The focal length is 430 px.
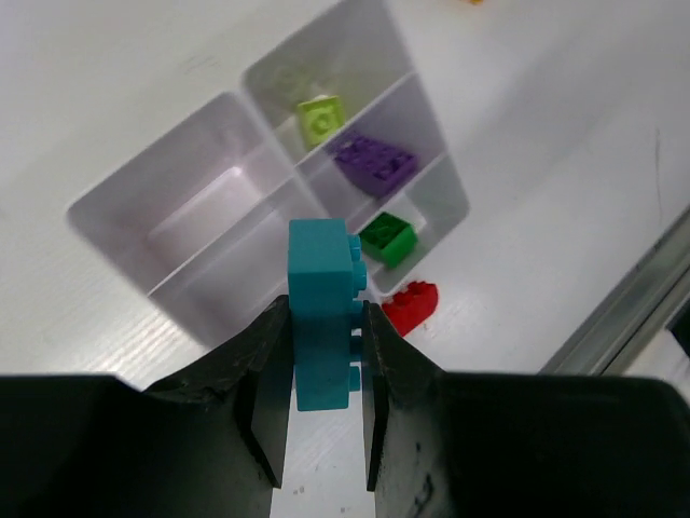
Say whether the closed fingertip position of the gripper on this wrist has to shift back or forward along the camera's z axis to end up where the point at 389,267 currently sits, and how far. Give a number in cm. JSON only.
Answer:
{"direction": "forward", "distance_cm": 16.6}

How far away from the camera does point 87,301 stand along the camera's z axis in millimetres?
294

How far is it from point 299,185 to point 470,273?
8.19 inches

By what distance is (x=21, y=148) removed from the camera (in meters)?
0.287

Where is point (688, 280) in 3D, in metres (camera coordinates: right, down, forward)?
(0.354, 0.018, 0.432)

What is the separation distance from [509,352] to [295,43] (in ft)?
1.009

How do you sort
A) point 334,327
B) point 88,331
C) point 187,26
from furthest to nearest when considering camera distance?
point 187,26
point 88,331
point 334,327

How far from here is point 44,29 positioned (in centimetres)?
29.4

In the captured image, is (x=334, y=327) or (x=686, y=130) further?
(x=686, y=130)

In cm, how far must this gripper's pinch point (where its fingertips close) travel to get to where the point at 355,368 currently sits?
2.3

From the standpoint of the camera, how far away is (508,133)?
0.390 metres

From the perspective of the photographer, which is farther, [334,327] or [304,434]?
[304,434]

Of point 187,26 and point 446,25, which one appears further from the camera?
point 446,25

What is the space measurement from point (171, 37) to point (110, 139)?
0.091 meters

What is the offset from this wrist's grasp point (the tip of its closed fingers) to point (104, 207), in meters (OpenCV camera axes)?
(-0.106, -0.042, 0.046)

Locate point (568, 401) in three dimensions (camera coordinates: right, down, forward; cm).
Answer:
(1.7, 1.1, 3.2)

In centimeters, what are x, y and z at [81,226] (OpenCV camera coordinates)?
(-11.5, -1.6, 18.3)

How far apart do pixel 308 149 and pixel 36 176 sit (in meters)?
0.192

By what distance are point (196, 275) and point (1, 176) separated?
5.66 inches

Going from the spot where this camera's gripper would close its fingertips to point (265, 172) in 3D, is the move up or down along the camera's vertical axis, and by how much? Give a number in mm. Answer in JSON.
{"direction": "up", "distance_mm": 75}

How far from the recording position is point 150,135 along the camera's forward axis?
12.22 inches

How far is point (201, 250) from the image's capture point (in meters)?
0.208

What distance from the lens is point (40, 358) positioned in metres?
0.285

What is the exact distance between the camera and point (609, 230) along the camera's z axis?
1.363 ft

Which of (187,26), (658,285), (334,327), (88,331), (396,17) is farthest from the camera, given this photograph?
(658,285)

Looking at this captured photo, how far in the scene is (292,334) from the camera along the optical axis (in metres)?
0.134

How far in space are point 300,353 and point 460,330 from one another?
260 millimetres
